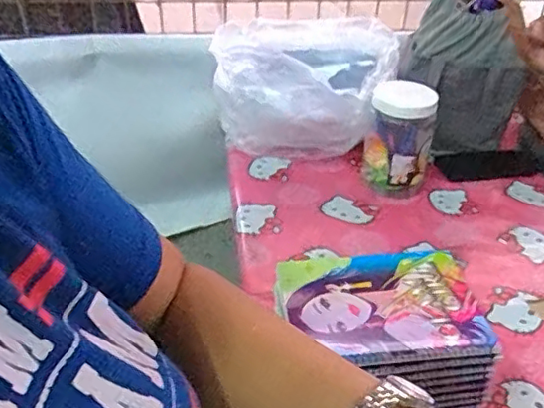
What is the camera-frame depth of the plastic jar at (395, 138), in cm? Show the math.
Edges: (408, 81), (388, 195)
Real span across the line of sight ~ 18.6 cm
Apparent span = sqrt((408 - 388)**2 + (195 - 81)**2) = 116 px
Focal length ~ 590 px
Distance = focal length * real span / apparent span = 590 * 18.6 / 116 = 94.6 cm
